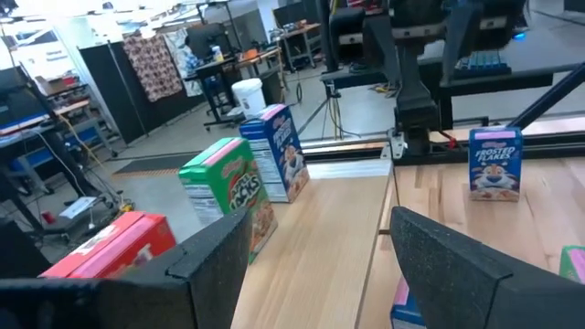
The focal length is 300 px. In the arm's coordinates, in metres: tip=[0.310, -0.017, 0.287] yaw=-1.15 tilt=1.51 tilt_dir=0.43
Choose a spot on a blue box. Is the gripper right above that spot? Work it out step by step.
Blue box: pixel (269, 131)
Where the gripper would land: below the picture
Gap right in the picture ≈ -0.053 m
Gap up in the picture ≈ 0.265 m
Picture right, in the arm's axes = (cos(yaw), sin(yaw)) = (cos(-1.15), sin(-1.15)) = (0.408, -0.913)
Picture up, in the arm's axes = (-sin(yaw), cos(yaw)) = (0.913, 0.408)
Move = gap right × picture right + gap up × picture up = -0.053 × (0.408, -0.913) + 0.265 × (0.913, 0.408) = (0.220, 0.157) m
Target = tip + move = (0.310, -0.017) + (0.220, 0.157) = (0.530, 0.140) m
Length of the move = √(0.220² + 0.157²) = 0.270 m
Lined up (within 0.02 m)? 0.270 ≥ 0.02, so no
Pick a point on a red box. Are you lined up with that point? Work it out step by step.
Red box: pixel (137, 238)
Where the gripper would land: below the picture
Gap right in the picture ≈ -0.126 m
Gap up in the picture ≈ 0.068 m
Picture right, in the arm's axes = (cos(yaw), sin(yaw)) = (cos(-1.15), sin(-1.15)) = (0.408, -0.913)
Picture up, in the arm's axes = (-sin(yaw), cos(yaw)) = (0.913, 0.408)
Move = gap right × picture right + gap up × picture up = -0.126 × (0.408, -0.913) + 0.068 × (0.913, 0.408) = (0.011, 0.143) m
Target = tip + move = (0.310, -0.017) + (0.011, 0.143) = (0.321, 0.126) m
Length of the move = √(0.011² + 0.143²) = 0.143 m
Lined up (within 0.02 m)? 0.143 ≥ 0.02, so no
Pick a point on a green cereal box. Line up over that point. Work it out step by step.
Green cereal box: pixel (218, 176)
Where the gripper would land: below the picture
Gap right in the picture ≈ -0.096 m
Gap up in the picture ≈ 0.165 m
Picture right, in the arm's axes = (cos(yaw), sin(yaw)) = (cos(-1.15), sin(-1.15)) = (0.408, -0.913)
Picture up, in the arm's axes = (-sin(yaw), cos(yaw)) = (0.913, 0.408)
Move = gap right × picture right + gap up × picture up = -0.096 × (0.408, -0.913) + 0.165 × (0.913, 0.408) = (0.111, 0.155) m
Target = tip + move = (0.310, -0.017) + (0.111, 0.155) = (0.421, 0.138) m
Length of the move = √(0.111² + 0.155²) = 0.191 m
Lined up before moving (within 0.02 m)? 0.191 ≥ 0.02, so no
